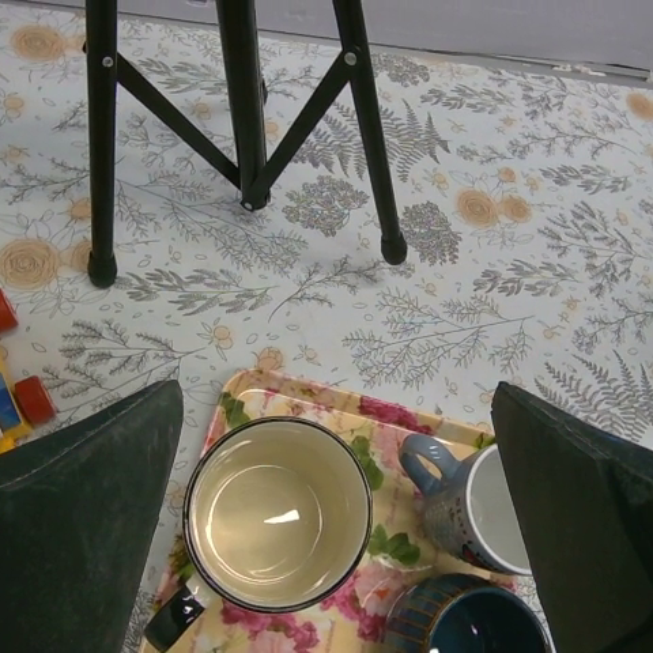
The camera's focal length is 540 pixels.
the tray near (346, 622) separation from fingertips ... 22.8 cm.
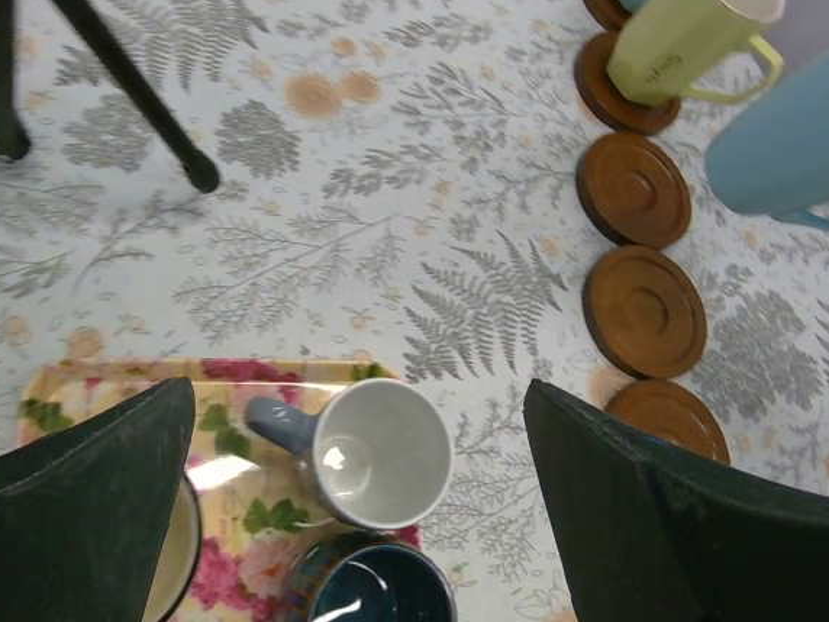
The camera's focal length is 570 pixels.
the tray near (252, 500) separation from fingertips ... 19.8 cm.
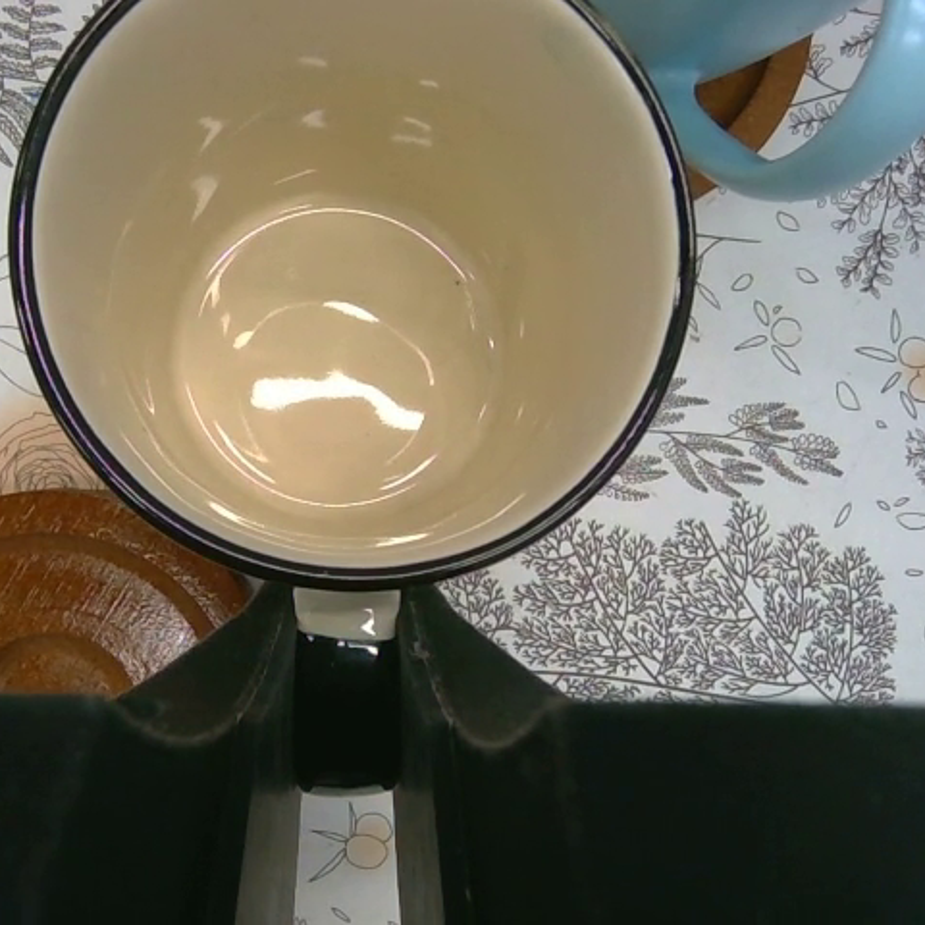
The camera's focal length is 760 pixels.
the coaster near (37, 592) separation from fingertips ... 8.2 cm.
